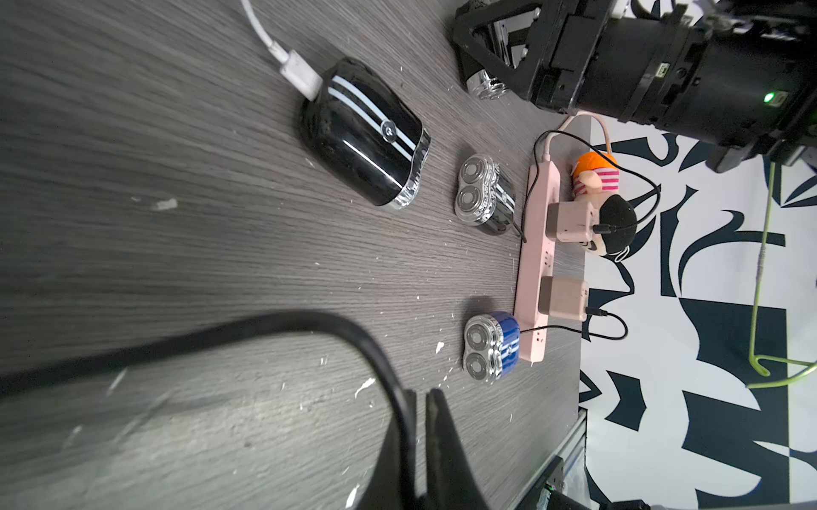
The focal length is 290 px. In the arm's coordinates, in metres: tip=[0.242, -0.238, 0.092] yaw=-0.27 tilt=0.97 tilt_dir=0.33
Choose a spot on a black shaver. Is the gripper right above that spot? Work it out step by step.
Black shaver: at (364, 133)
Spot straight below the gripper: (300, 354)
Error right in the picture ≈ 0.013 m
Error up in the picture ≈ 0.100 m
Picture right, in the arm's axes = (cos(yaw), sin(yaw)) = (cos(-0.27), sin(-0.27)) = (0.964, -0.267)
Picture up, in the arm's axes = (-sin(yaw), cos(yaw)) = (0.267, 0.964)
Move = error right × picture right + error up × picture up = 0.013 × (0.964, -0.267) + 0.100 × (0.267, 0.964) = (0.039, 0.093) m
Goal = tip + move = (0.242, -0.238) + (0.039, 0.093) = (0.281, -0.145) m
Distance to move = √(0.039² + 0.093²) = 0.101 m
Lined up (within 0.02 m)? 0.101 ≥ 0.02, so no
